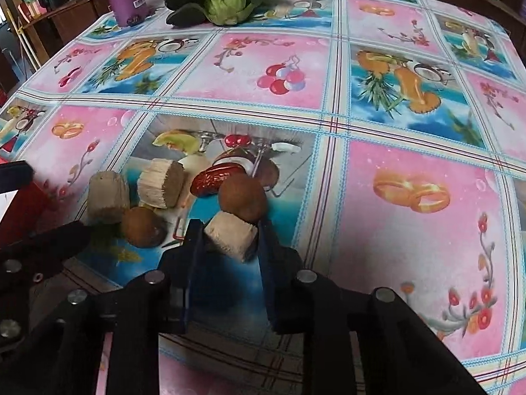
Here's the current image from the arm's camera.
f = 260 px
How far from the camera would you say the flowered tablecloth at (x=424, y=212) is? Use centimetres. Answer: 11.6 centimetres
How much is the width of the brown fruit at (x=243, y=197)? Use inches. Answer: 1.0 inches
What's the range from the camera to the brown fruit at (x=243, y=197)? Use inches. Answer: 4.8 inches
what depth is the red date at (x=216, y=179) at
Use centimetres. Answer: 13.8 centimetres
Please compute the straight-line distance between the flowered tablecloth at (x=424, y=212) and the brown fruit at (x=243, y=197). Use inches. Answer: 4.1 inches
